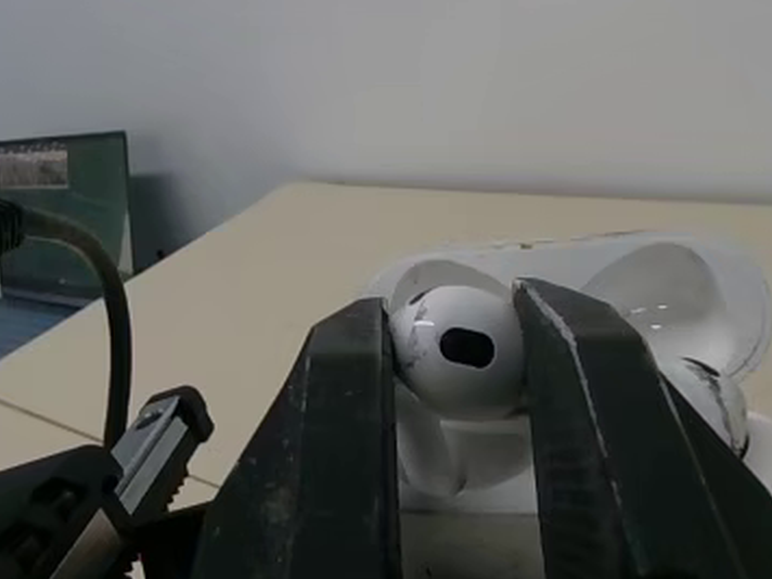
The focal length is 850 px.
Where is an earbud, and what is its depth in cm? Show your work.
Pixel: (458, 341)
Edges: (457, 287), (457, 419)
Size in the image = 419 - 287 = 132 px
Physical size ≈ 1.5 cm
Distance = focal length × physical size / size in the image = 850 × 1.5 / 132 = 9.7 cm
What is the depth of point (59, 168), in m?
1.04
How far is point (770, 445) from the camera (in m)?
0.10
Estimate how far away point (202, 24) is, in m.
0.87
